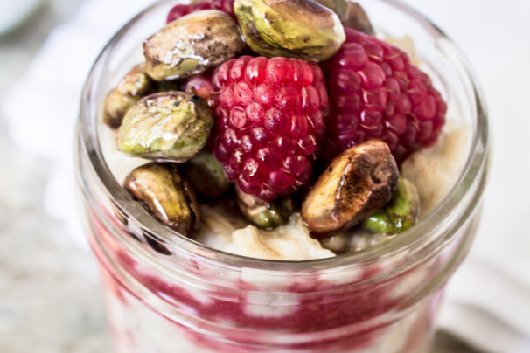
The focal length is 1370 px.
Query: Need depth of the mason jar rim at [296, 265] from the camera.
Result: It's roughly 218 mm from the lens.
Query: How much distance separates the camera from the toasted pistachio at [288, 24]?
Result: About 222 mm from the camera.
Query: camera to the glass jar at [270, 328] distance pls
Result: Depth: 230 mm.
Query: how far away is point [168, 175] from the camera in this shot
Result: Somewhere near 227 mm.
